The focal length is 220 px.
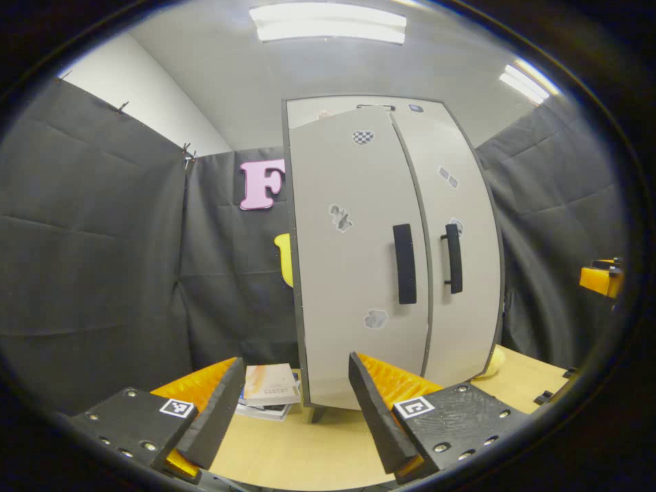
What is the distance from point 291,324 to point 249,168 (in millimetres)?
1037

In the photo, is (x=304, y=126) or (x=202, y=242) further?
(x=202, y=242)

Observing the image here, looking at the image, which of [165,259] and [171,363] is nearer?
[171,363]

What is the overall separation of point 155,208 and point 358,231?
102.1 cm

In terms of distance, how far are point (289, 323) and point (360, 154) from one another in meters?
0.916

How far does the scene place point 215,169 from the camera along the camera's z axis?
1.152 m

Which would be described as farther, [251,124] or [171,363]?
[251,124]

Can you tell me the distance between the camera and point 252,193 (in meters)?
1.157

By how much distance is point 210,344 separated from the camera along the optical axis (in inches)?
34.30

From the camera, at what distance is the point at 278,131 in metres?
2.539

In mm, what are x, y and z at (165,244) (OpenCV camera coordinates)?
(-795, -8, 858)

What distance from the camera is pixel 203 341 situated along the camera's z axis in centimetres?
86.0

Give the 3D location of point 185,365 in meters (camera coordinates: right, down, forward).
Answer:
(-0.649, 0.659, 0.730)

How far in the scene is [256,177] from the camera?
1.181 m

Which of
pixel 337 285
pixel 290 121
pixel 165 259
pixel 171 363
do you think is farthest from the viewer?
pixel 165 259

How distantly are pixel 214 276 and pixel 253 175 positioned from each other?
2.301 ft

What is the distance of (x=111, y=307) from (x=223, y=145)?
270.4 centimetres

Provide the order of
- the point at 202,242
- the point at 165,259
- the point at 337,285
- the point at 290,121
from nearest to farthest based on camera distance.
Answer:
the point at 337,285 < the point at 290,121 < the point at 165,259 < the point at 202,242

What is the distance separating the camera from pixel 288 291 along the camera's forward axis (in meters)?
1.057

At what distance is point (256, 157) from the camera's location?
121.9 cm

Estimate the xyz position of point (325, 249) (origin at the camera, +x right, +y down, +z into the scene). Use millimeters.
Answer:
(-5, 9, 454)

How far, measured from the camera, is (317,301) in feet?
1.479

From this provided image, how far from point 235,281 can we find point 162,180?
778 millimetres
